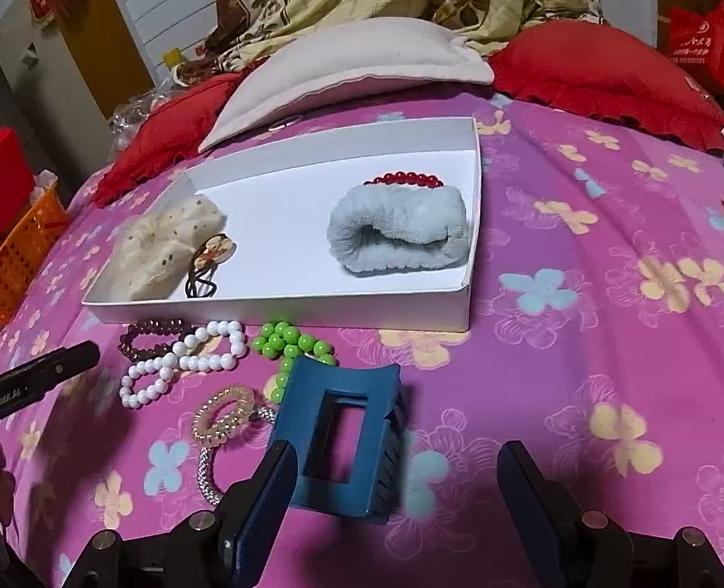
Between pixel column 239, row 84 and pixel column 130, row 375, the nearer to the camera turns out to be pixel column 130, row 375.
Between pixel column 598, row 114 and pixel column 487, row 509, the nearer to the camera turns out to be pixel column 487, row 509.
Between pixel column 556, row 407 and pixel column 413, row 313, the nearer to the camera turns out to be pixel column 556, row 407.
Pixel column 561, row 444 lies at roughly 13 centimetres from the camera.
A straight line from pixel column 487, row 509 to pixel column 556, row 407 would be 6 centimetres long.
